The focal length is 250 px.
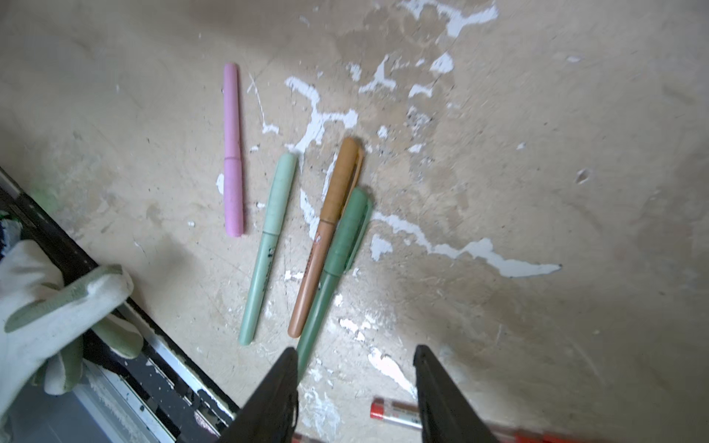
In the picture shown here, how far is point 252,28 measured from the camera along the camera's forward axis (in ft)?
0.708

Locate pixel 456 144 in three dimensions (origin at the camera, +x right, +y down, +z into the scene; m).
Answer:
(0.070, -0.048, 0.167)

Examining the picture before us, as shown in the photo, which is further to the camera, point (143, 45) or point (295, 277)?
point (143, 45)

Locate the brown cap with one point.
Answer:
[344, 179]

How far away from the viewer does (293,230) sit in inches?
7.51

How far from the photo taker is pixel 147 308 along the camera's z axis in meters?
0.216

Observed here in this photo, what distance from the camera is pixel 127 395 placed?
0.211 meters

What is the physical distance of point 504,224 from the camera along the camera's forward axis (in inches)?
6.14

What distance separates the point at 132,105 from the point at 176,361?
227 millimetres

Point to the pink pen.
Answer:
[233, 150]

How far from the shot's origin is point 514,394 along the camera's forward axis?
0.147m

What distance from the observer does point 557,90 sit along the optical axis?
15.6 cm

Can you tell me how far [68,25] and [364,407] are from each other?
18.31 inches

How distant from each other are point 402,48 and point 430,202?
0.109 metres

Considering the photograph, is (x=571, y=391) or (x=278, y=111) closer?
(x=571, y=391)

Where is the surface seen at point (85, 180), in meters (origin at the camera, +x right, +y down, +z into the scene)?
(-0.267, -0.037, 0.247)

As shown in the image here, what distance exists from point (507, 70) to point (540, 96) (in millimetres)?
27

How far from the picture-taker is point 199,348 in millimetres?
201
